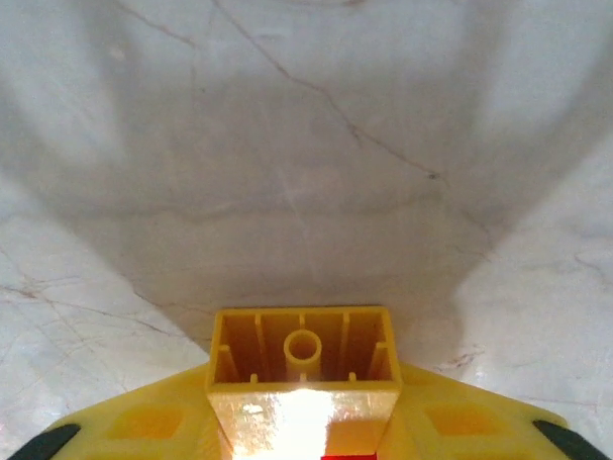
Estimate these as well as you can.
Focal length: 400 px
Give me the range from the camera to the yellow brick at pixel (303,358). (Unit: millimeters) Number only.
74
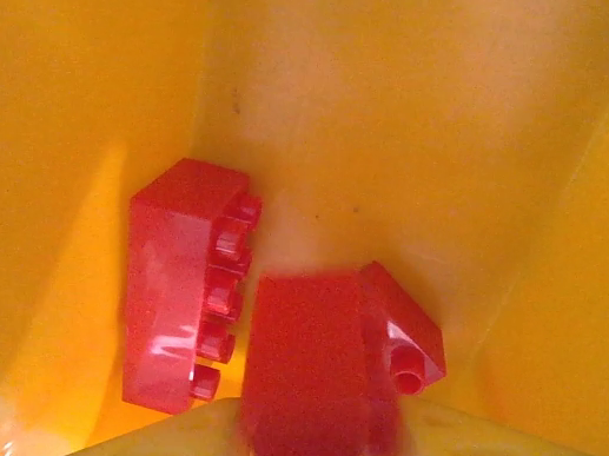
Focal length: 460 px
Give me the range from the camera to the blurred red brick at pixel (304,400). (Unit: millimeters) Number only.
76
